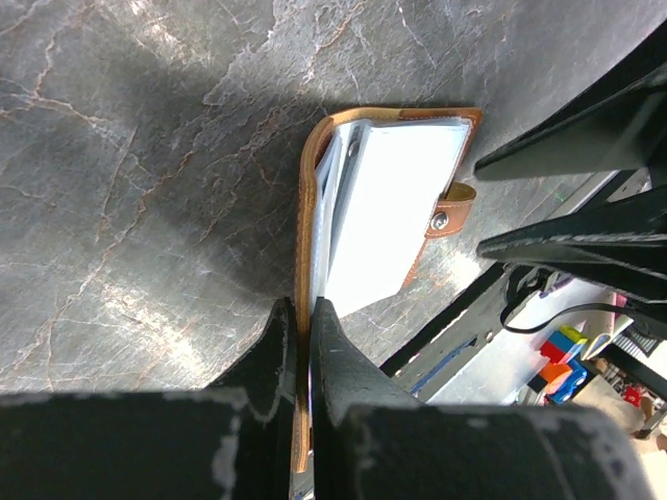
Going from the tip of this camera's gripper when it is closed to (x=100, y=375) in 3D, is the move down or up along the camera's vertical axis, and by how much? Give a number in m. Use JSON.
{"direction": "down", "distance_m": 0.026}

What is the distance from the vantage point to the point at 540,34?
8.42 inches

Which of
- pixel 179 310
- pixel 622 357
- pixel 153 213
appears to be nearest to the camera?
pixel 153 213

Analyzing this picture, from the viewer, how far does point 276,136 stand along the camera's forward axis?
0.149 m

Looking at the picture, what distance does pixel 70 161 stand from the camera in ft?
0.362

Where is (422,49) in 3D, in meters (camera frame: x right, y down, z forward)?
(0.033, -0.074, 0.169)

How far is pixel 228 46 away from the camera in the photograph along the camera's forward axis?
12.0 centimetres

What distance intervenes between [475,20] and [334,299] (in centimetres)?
12.9

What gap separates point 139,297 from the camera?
0.489 ft

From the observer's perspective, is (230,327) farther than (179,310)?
Yes

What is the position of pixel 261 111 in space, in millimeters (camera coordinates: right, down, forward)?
(-23, -43, 139)

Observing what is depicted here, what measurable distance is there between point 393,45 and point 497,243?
10.0 cm

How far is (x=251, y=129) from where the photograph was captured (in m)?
0.141

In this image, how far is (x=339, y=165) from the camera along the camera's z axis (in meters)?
0.166

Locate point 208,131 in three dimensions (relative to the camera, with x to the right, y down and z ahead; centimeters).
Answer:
(-3.7, -3.5, 13.1)

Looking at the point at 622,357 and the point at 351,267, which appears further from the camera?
the point at 622,357

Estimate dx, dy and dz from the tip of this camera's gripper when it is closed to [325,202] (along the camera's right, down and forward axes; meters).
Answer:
(0.006, -0.037, 0.022)

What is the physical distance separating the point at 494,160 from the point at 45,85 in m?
0.189

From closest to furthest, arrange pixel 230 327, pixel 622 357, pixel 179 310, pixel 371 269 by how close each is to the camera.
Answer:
1. pixel 179 310
2. pixel 230 327
3. pixel 371 269
4. pixel 622 357

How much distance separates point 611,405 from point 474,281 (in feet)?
15.362

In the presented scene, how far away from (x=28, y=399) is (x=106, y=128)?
0.097m

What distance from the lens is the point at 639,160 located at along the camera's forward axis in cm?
21.8

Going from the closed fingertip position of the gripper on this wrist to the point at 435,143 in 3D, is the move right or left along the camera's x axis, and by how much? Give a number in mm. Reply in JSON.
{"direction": "right", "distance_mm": 51}

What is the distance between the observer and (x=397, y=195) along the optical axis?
19.1 cm

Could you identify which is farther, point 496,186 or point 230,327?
point 496,186

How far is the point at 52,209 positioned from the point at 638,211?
7.45 inches

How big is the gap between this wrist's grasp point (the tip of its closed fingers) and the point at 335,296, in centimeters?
5.7
